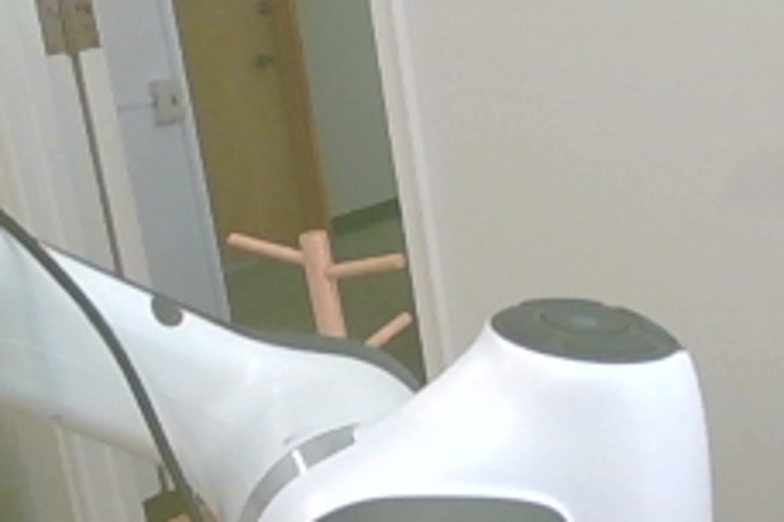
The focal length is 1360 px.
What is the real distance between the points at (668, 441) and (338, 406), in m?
0.123
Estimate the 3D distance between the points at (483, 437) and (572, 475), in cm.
3.4
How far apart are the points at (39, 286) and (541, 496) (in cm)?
19.2
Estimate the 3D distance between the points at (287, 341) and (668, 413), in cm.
17.4
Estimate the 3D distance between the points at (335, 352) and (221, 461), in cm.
6.6
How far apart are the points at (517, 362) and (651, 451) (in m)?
0.056
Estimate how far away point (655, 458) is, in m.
0.469
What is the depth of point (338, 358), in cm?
55.4
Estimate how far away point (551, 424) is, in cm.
45.9
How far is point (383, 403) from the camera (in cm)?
51.4
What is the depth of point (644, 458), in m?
0.468
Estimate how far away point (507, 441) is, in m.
0.459
